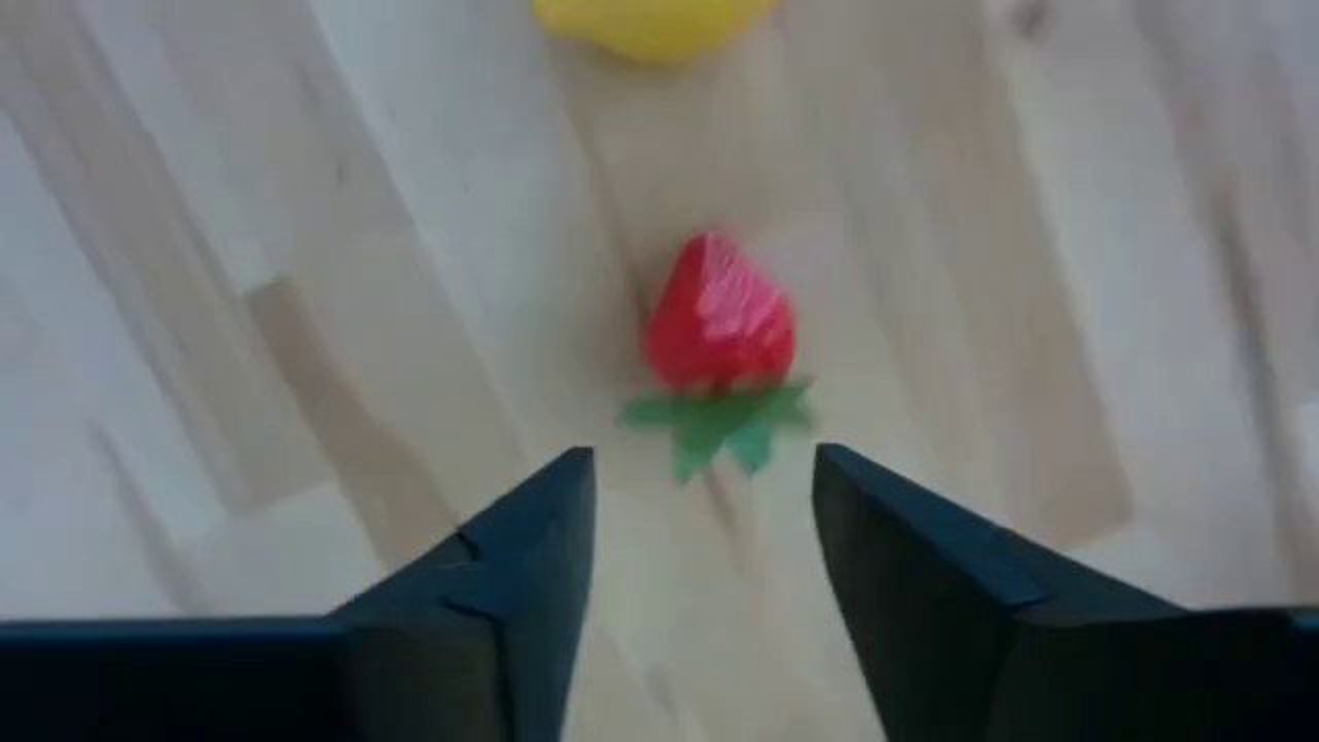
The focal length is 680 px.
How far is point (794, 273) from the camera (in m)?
0.154
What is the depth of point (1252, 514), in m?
0.169
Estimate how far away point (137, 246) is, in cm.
14.8
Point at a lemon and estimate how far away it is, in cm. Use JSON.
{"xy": [656, 38], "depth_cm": 11.9}
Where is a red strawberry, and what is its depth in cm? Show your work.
Location: (722, 330)
Endpoints: (699, 388), (756, 264)
Apparent span = sqrt((756 - 699)^2 + (388 - 264)^2) = 136 px
Actual span ≈ 2.8 cm
Depth = focal length * actual span / apparent span = 680 * 2.8 / 136 = 14.0 cm
